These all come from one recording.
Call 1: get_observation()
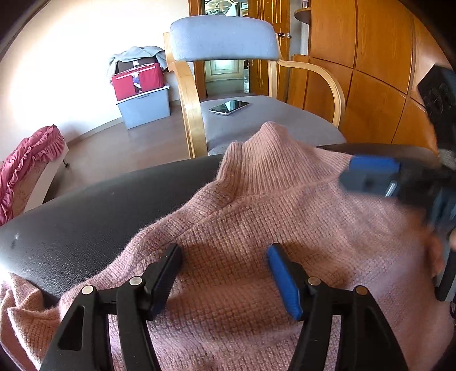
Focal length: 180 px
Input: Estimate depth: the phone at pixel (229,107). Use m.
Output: 0.565 m
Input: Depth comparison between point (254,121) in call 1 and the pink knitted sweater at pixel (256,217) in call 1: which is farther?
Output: point (254,121) in call 1
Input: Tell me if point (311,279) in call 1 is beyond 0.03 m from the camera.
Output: yes
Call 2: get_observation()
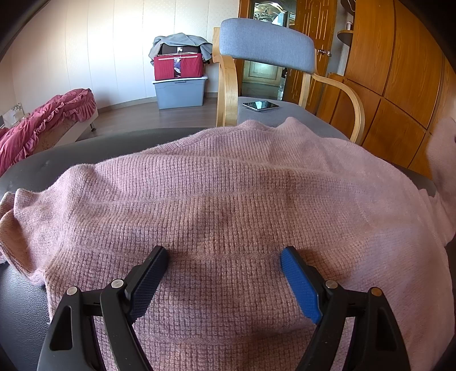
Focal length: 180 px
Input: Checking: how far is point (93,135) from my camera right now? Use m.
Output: 1.379 m
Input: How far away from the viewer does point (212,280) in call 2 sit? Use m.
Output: 0.101 m
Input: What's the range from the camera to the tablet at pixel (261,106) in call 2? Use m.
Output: 0.604 m
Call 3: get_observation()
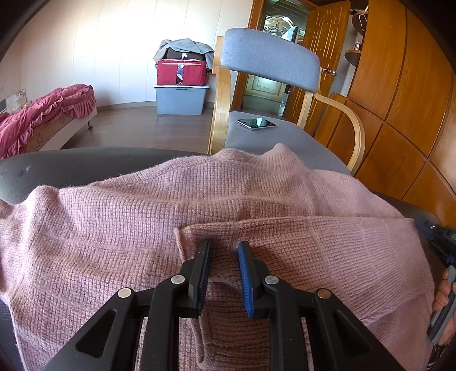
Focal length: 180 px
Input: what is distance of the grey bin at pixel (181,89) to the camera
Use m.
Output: 1.574 m
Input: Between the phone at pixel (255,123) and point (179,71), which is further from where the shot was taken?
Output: point (179,71)
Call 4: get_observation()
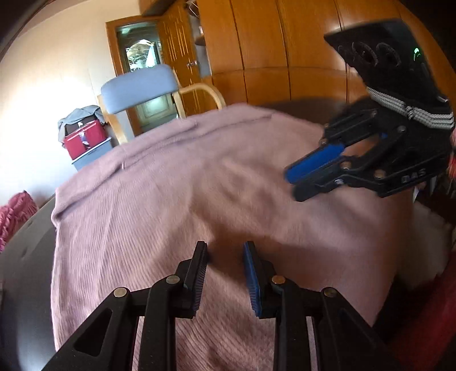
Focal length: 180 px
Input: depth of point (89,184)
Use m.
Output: 0.265 m
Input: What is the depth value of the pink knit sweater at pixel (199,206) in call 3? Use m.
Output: 0.143 m
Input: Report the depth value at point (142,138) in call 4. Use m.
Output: 0.358 m
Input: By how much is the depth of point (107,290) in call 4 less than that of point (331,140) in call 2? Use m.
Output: 0.134 m
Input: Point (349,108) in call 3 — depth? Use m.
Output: 0.481 m
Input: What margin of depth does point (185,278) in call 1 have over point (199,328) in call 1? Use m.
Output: 0.028 m
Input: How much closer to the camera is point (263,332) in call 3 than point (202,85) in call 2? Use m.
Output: 1.553 m
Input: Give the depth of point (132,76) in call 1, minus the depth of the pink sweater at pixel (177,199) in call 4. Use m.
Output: 1.041 m
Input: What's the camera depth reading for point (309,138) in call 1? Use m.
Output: 0.426 m
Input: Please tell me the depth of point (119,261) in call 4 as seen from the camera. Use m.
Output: 0.141 m
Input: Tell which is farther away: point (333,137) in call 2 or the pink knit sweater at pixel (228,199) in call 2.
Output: point (333,137) in call 2
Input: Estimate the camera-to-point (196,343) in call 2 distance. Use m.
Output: 0.075 m
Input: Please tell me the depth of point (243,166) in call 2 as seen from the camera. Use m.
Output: 0.157 m
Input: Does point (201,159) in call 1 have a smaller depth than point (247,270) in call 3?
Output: no
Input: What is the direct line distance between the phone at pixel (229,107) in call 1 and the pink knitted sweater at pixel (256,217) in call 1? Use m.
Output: 0.545 m
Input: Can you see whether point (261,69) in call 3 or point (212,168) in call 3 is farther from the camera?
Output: point (261,69) in call 3
